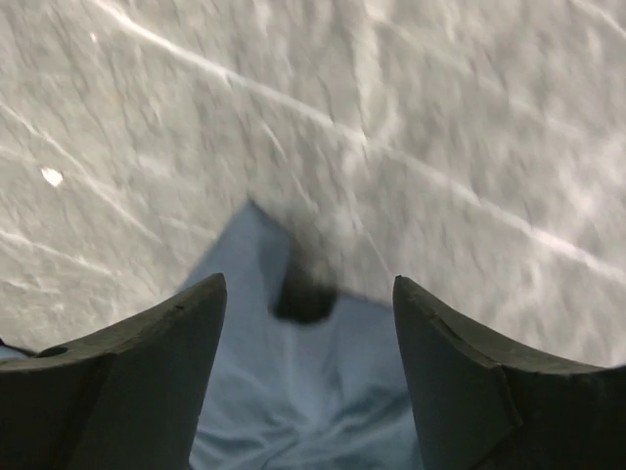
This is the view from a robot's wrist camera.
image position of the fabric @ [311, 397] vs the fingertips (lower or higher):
lower
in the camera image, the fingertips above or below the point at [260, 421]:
above
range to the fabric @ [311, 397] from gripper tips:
12.7 cm
